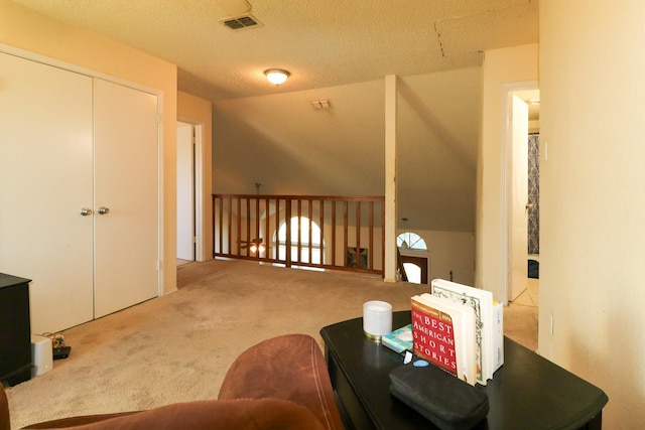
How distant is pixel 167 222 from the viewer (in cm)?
328

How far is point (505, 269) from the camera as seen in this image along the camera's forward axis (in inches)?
120

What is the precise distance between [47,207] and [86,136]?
23.3 inches

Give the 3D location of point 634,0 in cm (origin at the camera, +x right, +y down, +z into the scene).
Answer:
(85, -59, 92)

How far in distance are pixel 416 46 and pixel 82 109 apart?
2726 mm

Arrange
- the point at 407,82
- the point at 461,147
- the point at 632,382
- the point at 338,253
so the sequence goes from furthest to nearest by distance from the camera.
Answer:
the point at 338,253, the point at 461,147, the point at 407,82, the point at 632,382

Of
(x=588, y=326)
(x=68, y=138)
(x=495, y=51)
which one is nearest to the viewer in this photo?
(x=588, y=326)

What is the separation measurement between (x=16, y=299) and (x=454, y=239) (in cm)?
656

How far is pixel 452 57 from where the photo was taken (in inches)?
125

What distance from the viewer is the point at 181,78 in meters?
3.71

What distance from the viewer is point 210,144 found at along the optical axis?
475cm

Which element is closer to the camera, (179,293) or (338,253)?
(179,293)

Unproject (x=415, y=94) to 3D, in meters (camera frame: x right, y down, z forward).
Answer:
(1.09, -1.41, 3.93)

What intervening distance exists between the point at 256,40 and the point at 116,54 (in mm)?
1148

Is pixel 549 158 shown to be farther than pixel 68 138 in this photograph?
No

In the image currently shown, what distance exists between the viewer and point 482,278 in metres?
3.17

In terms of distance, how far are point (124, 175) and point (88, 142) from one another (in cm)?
37

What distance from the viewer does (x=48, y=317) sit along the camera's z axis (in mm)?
2371

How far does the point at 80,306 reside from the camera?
8.38 ft

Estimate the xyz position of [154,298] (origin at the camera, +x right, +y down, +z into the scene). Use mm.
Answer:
(-1565, 780, 3141)

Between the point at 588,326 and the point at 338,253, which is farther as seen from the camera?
the point at 338,253

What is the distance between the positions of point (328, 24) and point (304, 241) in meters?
6.51

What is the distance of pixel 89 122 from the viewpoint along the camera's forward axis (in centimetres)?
255
